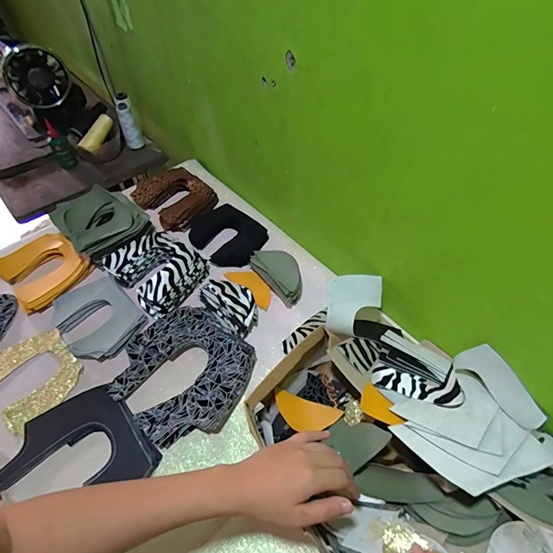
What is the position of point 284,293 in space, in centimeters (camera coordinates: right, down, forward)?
(1.4, 3.1, 61.9)

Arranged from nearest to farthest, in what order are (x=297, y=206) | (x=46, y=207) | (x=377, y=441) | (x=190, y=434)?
(x=377, y=441) → (x=190, y=434) → (x=297, y=206) → (x=46, y=207)

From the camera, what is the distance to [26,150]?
2.990 ft

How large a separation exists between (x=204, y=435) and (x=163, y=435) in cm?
5.8

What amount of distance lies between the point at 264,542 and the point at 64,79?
1.076m

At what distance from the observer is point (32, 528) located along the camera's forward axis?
11.29 inches

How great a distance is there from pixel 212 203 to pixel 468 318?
55.6 centimetres

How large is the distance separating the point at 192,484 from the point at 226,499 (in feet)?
0.117

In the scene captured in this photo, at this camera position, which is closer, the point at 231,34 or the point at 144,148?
the point at 231,34

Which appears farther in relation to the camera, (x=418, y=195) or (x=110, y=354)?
(x=110, y=354)

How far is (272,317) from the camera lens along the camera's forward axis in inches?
24.91

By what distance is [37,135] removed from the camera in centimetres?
97.4

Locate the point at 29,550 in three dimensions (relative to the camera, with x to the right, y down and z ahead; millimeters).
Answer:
(-194, 216, 280)

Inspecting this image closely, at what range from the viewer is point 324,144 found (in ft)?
1.796

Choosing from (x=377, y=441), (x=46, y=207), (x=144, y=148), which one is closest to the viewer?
(x=377, y=441)

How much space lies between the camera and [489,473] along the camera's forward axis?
37.0 cm

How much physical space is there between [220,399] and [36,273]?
1.522 feet

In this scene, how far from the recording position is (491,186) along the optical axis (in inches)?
16.14

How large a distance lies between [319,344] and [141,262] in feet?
1.246

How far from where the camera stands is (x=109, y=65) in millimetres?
985

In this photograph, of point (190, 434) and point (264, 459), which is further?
point (190, 434)

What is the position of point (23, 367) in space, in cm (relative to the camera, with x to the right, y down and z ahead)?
(-41.3, 14.9, 58.0)

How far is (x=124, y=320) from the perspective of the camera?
0.605 metres
